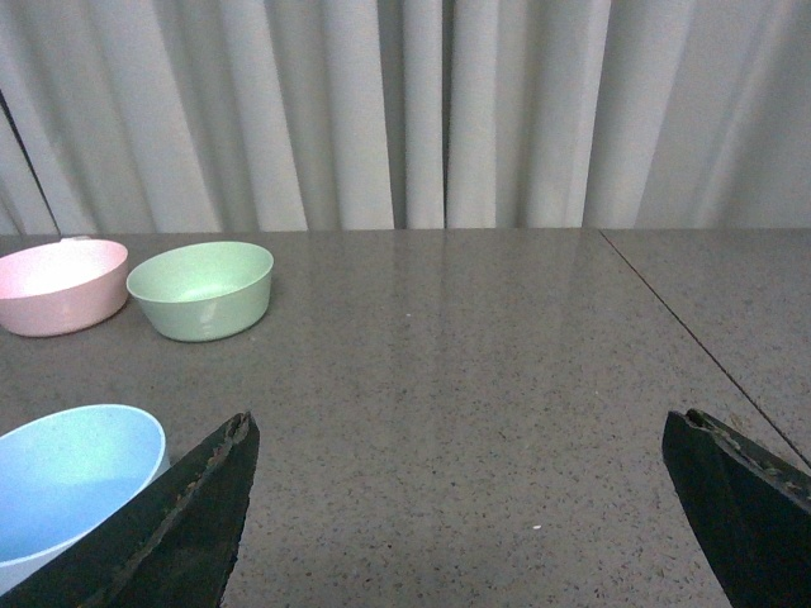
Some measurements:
Q1. If the pink bowl at (48,297) were shoved to the right across the picture, would it head toward the edge or the middle?
A1. the middle

Q2. Could the gripper sweep through the whole right half of the photo and hit the green bowl at (193,290)?
A2. no

Q3. If the photo were flipped horizontally, which side would the pink bowl at (48,297) be on, right or left?
A3. right

Q4. If the left and right halves of the photo were swapped, would the green bowl at (193,290) end up in the left half?
A4. no

